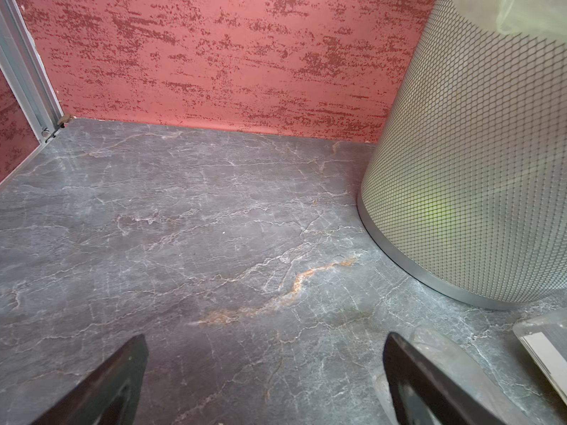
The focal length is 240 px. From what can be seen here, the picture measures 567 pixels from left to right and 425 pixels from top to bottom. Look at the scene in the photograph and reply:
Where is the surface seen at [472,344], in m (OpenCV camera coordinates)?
(0.164, 0.108, 0.224)

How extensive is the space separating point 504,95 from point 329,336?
19.9cm

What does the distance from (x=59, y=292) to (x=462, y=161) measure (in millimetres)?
333

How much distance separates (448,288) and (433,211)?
3.10 inches

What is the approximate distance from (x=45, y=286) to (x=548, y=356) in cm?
41.7

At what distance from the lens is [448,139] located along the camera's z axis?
201 millimetres

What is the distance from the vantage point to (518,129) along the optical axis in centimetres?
16.9

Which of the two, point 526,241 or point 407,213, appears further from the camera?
point 407,213

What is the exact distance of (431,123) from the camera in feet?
0.689

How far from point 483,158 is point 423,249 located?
0.092 m

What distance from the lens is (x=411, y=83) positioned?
0.230 meters

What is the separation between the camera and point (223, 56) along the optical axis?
1.167ft

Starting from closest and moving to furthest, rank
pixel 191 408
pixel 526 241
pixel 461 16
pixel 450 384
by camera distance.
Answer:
pixel 450 384
pixel 191 408
pixel 461 16
pixel 526 241

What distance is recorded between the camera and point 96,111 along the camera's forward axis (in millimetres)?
376

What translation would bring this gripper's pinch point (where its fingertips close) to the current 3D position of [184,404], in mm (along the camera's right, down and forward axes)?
(-56, 65, 56)

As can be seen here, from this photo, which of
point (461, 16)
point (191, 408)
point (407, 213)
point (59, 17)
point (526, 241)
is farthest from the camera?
point (59, 17)

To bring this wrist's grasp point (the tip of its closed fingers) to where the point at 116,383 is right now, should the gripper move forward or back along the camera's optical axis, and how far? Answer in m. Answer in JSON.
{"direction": "back", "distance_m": 0.022}

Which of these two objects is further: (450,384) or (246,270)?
(246,270)

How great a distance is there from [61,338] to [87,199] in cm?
14.3

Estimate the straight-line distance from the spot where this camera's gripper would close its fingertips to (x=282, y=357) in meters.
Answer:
0.102

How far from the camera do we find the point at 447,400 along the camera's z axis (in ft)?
0.220

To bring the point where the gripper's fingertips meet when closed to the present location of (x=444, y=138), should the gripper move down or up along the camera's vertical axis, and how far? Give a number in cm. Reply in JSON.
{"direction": "up", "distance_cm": 10.6}

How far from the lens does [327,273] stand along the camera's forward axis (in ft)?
0.798

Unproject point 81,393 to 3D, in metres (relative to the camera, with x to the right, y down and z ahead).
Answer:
(-0.056, 0.047, 0.061)

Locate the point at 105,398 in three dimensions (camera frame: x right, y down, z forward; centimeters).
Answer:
(-5.3, 5.1, 6.7)

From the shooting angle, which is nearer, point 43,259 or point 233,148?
point 43,259

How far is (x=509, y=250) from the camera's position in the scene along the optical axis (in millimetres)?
208
